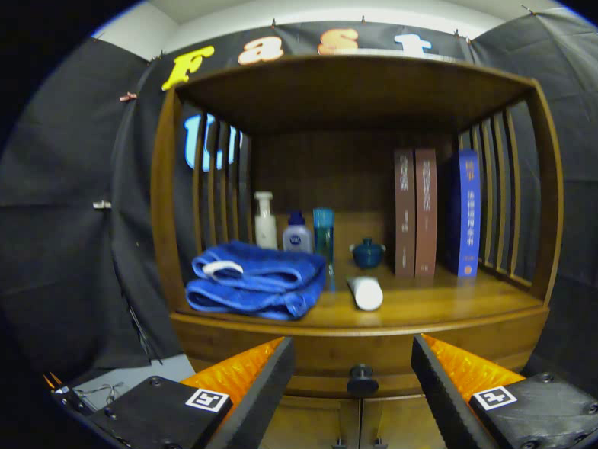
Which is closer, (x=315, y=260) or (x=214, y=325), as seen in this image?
(x=214, y=325)

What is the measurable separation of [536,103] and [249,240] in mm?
646

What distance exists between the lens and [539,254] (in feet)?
0.73

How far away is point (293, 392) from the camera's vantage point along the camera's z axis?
0.26 metres

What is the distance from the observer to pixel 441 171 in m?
0.52

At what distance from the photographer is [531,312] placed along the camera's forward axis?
0.20 meters

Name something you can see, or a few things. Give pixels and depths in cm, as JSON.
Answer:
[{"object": "blue book", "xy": [467, 213], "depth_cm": 36.9}, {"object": "small blue-capped bottle", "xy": [297, 234], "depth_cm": 51.1}, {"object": "wooden drawer", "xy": [348, 353], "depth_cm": 24.2}, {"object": "white cylinder", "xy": [367, 292], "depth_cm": 29.3}, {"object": "folded blue towel", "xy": [255, 278], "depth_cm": 31.9}, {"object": "white pump bottle", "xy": [264, 219], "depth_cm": 50.3}]

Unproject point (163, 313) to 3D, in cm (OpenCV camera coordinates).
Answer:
(-74.8, 50.3, 109.7)

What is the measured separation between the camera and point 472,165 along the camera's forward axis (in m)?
0.36

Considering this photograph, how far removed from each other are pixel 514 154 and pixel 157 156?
54.7cm

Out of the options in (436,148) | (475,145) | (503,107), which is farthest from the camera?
(436,148)

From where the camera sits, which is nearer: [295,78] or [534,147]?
[295,78]

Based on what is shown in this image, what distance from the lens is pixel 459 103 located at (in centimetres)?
33.4

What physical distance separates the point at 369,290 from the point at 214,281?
0.20 meters

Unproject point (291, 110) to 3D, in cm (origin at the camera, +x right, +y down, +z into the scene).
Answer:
(-2.7, -26.1, 45.6)

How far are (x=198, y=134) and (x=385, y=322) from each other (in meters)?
0.44

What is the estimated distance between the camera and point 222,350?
0.28 metres

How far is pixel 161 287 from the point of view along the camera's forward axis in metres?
1.09
